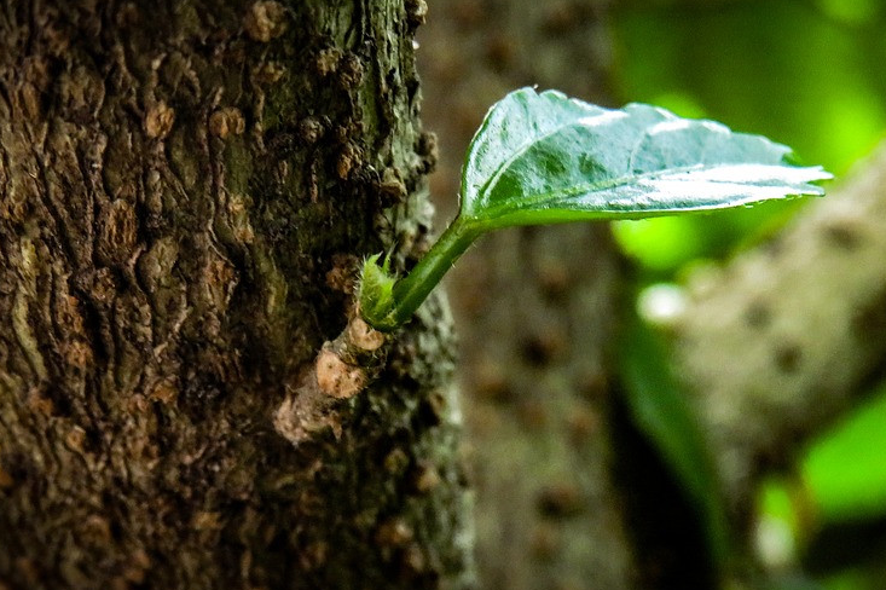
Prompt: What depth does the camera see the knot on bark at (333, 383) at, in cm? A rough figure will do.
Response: 11 cm

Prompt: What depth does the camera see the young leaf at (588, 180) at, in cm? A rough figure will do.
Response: 11 cm

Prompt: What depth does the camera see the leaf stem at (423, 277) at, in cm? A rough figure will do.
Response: 10 cm

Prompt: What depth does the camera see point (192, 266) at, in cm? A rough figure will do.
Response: 12 cm

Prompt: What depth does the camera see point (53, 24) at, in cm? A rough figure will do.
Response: 11 cm

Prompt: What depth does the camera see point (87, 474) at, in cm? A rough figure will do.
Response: 13 cm

